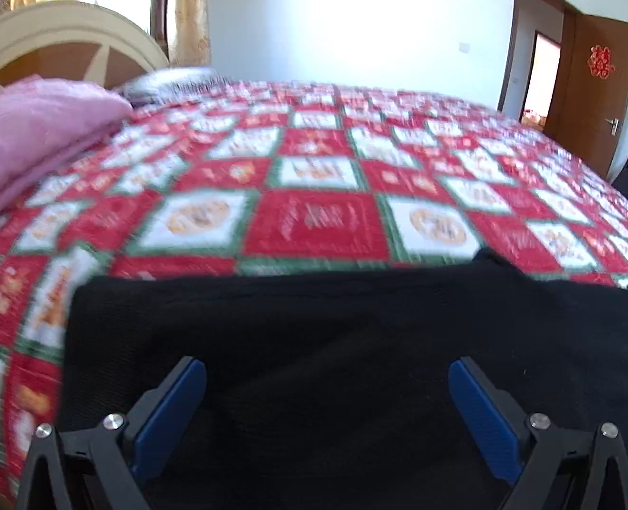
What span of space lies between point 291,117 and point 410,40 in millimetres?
2056

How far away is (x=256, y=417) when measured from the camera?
0.104 m

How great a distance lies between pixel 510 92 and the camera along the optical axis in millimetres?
3052

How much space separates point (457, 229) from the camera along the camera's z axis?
226 mm

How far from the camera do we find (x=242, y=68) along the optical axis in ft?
6.352

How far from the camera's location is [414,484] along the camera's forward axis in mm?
84

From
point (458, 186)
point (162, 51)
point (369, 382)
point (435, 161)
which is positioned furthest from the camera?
point (162, 51)

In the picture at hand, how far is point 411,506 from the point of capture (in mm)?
78

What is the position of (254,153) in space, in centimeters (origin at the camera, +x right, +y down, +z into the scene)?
(-7.3, -12.6, 34.1)

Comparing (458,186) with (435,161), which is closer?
(458,186)

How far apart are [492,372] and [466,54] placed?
2.634 meters

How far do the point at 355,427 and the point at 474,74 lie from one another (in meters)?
2.701

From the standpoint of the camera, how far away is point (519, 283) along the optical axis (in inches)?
5.79

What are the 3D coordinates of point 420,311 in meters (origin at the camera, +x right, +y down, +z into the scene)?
(0.054, 0.028, 0.138)

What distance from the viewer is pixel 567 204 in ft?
1.050

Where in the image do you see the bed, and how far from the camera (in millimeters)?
(320,218), 219 millimeters

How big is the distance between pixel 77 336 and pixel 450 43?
2.665m

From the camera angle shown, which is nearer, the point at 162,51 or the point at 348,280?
the point at 348,280
